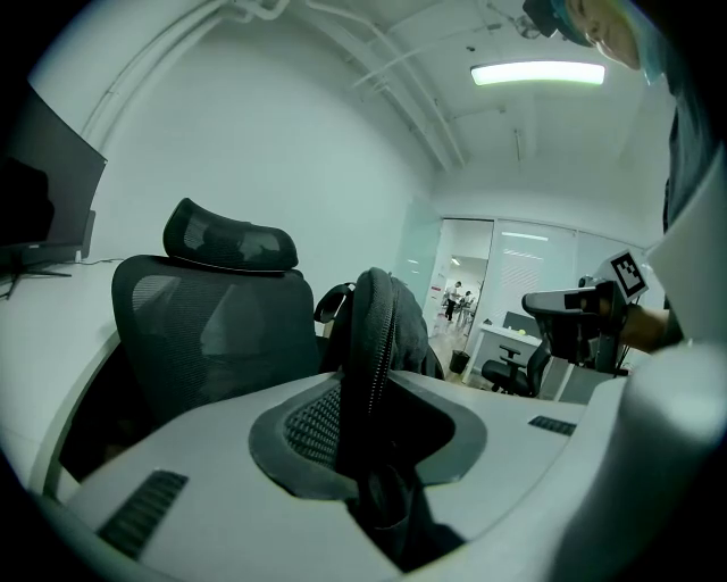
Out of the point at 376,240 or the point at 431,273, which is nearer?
the point at 376,240

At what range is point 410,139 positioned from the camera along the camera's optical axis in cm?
223.5

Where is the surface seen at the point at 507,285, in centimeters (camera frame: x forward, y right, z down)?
(213.7, 216.3, -6.2)

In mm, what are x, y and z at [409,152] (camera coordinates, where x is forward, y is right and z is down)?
(2277, 742, -2208)

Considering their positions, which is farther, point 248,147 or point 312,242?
point 312,242

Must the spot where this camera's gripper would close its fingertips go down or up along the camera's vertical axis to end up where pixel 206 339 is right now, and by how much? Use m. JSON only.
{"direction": "down", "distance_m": 0.047}

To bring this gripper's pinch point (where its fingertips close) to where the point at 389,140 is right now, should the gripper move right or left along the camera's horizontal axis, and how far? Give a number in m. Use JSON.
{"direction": "right", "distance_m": 0.350}

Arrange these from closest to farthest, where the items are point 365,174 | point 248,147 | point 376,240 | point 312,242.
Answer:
point 248,147
point 312,242
point 365,174
point 376,240

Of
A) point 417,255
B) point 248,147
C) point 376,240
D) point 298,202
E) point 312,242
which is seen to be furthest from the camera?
point 417,255

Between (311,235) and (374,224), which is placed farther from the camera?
(374,224)

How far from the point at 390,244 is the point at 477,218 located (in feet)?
5.46

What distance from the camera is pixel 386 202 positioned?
2143 millimetres

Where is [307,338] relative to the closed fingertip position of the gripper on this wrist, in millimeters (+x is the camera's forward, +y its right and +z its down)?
(390, -179, 94)

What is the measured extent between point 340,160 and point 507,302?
2898mm

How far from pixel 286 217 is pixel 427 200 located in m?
2.60

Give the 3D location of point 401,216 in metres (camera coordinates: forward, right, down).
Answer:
(2.405, 0.569, -1.095)

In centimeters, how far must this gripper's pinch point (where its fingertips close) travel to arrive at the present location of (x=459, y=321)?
317.7

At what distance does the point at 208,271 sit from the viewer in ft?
1.03

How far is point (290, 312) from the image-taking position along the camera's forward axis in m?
0.47

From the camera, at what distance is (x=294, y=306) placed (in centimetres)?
49.9

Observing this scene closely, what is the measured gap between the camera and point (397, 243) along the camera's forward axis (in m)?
2.45

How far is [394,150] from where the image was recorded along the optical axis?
6.691 feet

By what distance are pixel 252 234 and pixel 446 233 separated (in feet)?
10.72

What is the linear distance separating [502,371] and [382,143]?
9.616 feet

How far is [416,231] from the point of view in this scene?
8.714 ft

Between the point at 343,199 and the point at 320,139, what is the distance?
0.65 m

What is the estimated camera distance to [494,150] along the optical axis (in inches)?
81.41
